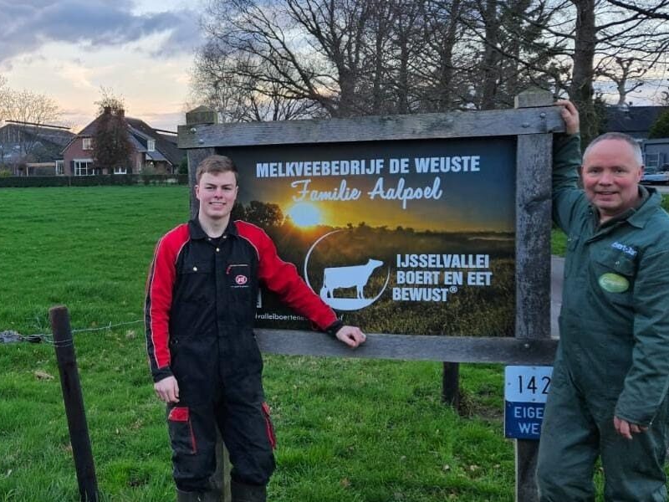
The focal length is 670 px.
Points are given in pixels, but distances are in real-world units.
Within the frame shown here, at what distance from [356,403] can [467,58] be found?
7106mm

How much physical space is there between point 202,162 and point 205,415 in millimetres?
1282

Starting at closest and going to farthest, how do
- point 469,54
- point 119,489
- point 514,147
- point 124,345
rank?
point 514,147, point 119,489, point 124,345, point 469,54

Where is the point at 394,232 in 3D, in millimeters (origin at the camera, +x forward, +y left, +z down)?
(3424, -307, -97)

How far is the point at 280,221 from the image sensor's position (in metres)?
3.60

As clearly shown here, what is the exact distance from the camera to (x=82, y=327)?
8845 mm

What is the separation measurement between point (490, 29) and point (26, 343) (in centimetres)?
764

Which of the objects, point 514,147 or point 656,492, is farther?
point 514,147

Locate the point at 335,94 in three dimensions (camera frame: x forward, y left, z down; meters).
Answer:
(25.67, -0.05, -6.04)

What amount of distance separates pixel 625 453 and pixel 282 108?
118 feet

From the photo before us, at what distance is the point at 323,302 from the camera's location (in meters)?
3.54

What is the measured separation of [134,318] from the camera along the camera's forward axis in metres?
9.39

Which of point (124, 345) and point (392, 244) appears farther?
point (124, 345)

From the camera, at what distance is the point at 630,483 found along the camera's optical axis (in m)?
2.72

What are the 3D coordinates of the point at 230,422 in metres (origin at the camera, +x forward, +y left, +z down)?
(3.37, 0.53, 0.87)

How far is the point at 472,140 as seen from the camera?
3.30m

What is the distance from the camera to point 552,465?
2930 millimetres

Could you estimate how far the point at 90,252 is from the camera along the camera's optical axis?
15.4 metres

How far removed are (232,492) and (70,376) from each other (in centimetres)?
110

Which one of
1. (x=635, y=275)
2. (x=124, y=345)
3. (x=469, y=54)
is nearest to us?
(x=635, y=275)

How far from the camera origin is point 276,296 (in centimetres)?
363

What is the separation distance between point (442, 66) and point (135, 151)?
233ft

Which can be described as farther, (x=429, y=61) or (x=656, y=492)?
(x=429, y=61)
